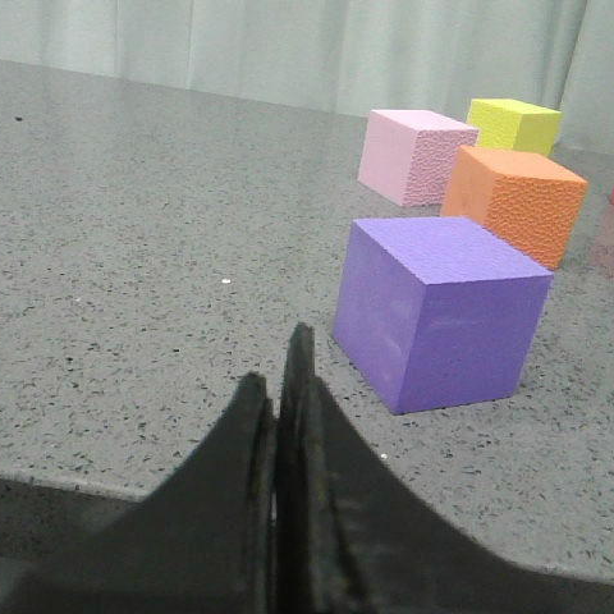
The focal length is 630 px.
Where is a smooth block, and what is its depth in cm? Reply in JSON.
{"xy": [443, 301], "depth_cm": 23.1}
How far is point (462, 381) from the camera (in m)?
0.25
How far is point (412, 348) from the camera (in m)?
0.24
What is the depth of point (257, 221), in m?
0.42
